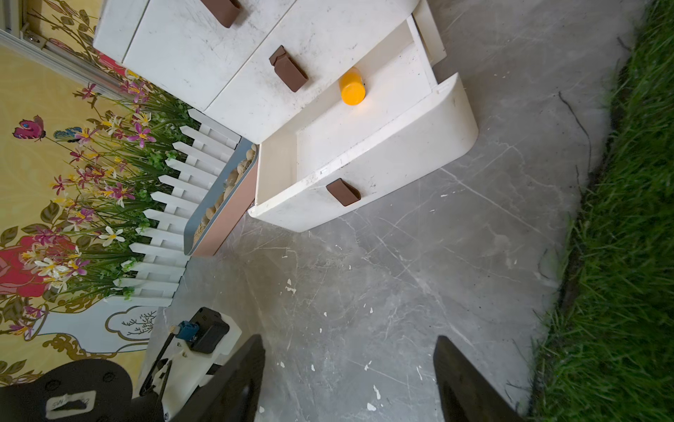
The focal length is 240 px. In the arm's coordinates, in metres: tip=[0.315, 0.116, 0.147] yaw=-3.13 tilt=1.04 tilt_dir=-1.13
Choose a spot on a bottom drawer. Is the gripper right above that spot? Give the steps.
Bottom drawer: at (401, 153)
Spot straight below the gripper: (441, 339)
Gap right in the picture ≈ 0.002 m
Gap up in the picture ≈ 0.144 m
Picture right, in the arm's axes = (cos(yaw), sin(yaw)) = (cos(-3.13), sin(-3.13)) = (-1.000, -0.012)
Picture up, in the arm's axes = (-sin(yaw), cos(yaw)) = (0.012, -1.000)
Move = gap right · picture right + gap up · picture up = 0.002 · (-1.000, -0.012) + 0.144 · (0.012, -1.000) = (0.000, -0.144) m
Goal = tip + move = (0.315, 0.116) + (0.000, -0.144) = (0.315, -0.028) m
Length of the move = √(0.000² + (-0.144)²) = 0.144 m
Lined up (within 0.02 m)? 0.144 ≥ 0.02, so no
